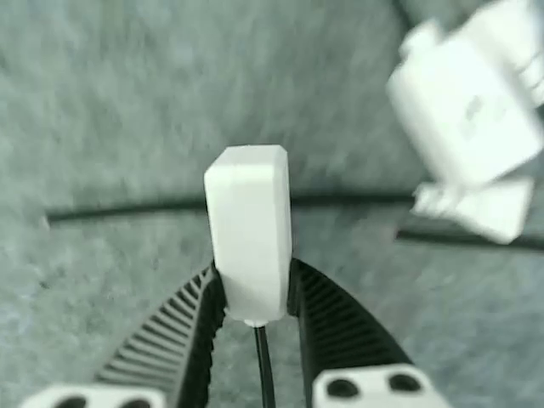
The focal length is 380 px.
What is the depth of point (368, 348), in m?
0.086
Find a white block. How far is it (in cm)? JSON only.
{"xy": [248, 224], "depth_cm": 10.8}
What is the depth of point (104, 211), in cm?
14.0
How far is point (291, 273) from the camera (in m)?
0.119
